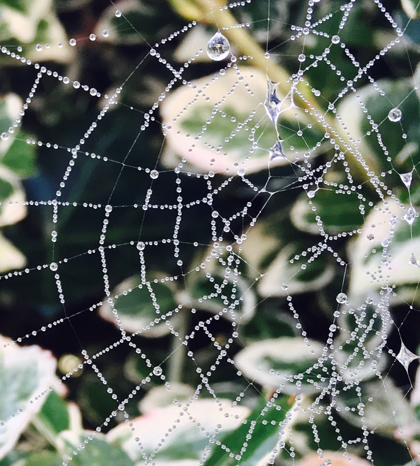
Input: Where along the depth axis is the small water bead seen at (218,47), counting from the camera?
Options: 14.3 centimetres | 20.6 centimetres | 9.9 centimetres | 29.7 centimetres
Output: 9.9 centimetres
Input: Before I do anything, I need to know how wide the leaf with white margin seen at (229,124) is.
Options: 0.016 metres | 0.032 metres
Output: 0.016 metres
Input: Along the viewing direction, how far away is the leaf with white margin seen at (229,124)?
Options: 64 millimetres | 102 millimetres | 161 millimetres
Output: 102 millimetres
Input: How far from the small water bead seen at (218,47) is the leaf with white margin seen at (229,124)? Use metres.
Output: 0.012 metres.
